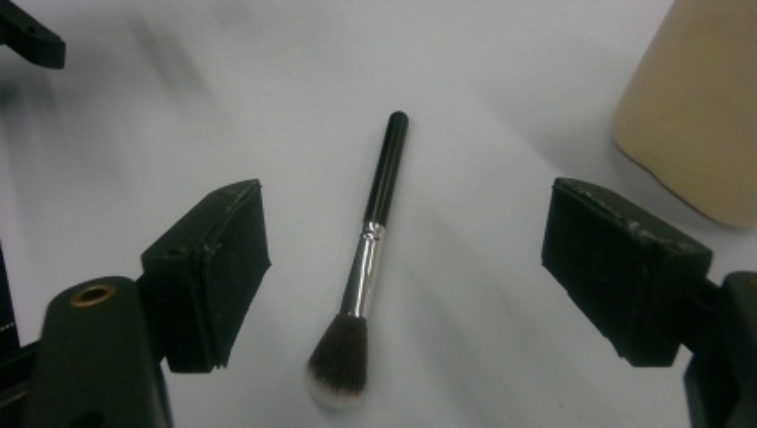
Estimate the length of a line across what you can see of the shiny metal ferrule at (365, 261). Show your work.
True size: about 4.6 cm
Edges: (353, 316), (374, 224)
Apparent size = sqrt((374 - 353)^2 + (316 - 224)^2) = 94 px
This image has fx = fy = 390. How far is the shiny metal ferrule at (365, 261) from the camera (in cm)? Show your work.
Depth = focal length * true size / apparent size = 390 * 4.6 / 94 = 19.1 cm
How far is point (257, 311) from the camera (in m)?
0.185
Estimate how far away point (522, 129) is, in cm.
21.8
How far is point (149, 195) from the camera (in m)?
0.229
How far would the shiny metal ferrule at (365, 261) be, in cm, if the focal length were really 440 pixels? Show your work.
Depth = focal length * true size / apparent size = 440 * 4.6 / 94 = 21.5 cm
